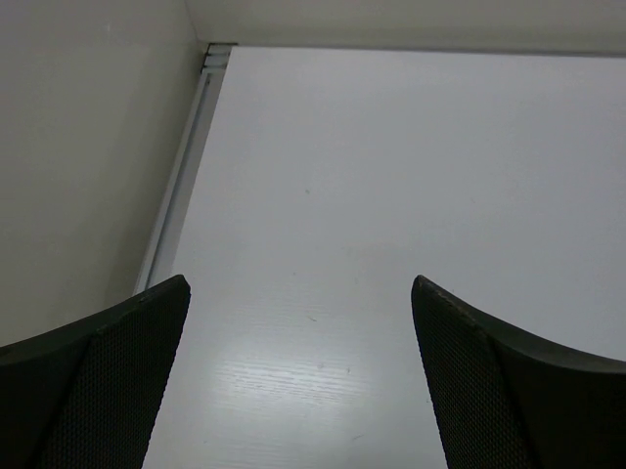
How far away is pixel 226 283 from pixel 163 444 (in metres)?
0.173

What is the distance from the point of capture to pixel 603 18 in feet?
1.874

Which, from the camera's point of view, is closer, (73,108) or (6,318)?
(6,318)

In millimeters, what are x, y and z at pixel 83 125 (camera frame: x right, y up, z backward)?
(-236, 116, -391)

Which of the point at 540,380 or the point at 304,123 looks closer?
the point at 540,380

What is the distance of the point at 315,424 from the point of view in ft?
1.241

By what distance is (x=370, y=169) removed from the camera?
0.514 meters

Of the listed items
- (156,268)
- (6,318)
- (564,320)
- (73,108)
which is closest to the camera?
(6,318)

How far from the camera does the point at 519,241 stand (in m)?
0.457

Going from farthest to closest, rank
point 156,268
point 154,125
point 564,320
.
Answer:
point 154,125 > point 156,268 > point 564,320

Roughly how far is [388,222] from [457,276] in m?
0.102

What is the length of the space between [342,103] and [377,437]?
1.455 ft

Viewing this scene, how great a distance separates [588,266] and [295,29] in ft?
1.797

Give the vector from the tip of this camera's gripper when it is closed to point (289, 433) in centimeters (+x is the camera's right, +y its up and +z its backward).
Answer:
(-1.8, -17.5, -22.6)

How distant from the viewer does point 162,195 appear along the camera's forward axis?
0.527 meters

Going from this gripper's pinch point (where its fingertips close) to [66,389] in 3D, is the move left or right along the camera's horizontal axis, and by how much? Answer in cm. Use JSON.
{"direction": "left", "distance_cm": 4.3}

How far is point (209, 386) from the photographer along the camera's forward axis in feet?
1.304

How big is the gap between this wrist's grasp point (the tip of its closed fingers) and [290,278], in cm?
30.0

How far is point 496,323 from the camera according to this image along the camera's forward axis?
9.5 cm

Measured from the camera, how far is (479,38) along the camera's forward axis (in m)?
0.616

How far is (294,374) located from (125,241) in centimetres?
26.9

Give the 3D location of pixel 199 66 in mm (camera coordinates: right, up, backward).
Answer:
(-194, 292, -650)

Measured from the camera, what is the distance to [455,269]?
446 millimetres

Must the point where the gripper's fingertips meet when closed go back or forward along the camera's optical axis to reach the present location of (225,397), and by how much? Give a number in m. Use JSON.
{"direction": "forward", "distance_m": 0.243}

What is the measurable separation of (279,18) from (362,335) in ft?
1.693

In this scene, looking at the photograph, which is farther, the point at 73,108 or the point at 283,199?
the point at 283,199

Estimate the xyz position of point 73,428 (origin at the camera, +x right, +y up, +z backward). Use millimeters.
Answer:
(-49, -39, -78)
